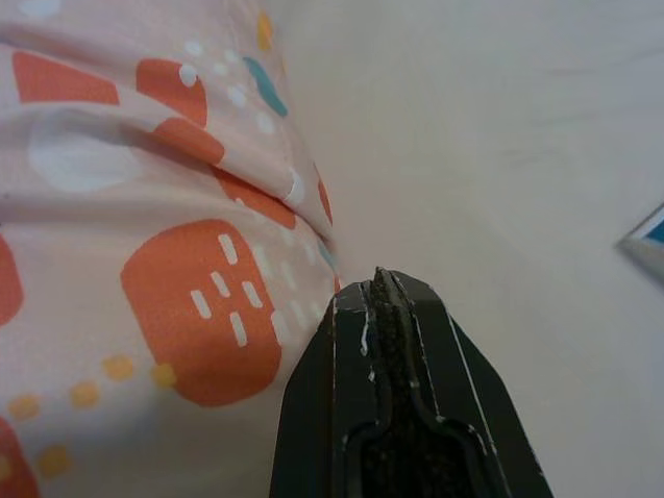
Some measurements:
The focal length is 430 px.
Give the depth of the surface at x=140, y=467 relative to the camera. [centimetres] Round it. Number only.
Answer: 8
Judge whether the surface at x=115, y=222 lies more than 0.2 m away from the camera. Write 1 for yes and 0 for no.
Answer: 0
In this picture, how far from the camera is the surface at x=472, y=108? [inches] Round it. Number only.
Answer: 10
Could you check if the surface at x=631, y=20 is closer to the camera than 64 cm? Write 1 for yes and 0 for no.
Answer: 1
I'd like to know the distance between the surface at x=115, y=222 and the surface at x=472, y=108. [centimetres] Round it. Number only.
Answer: 23
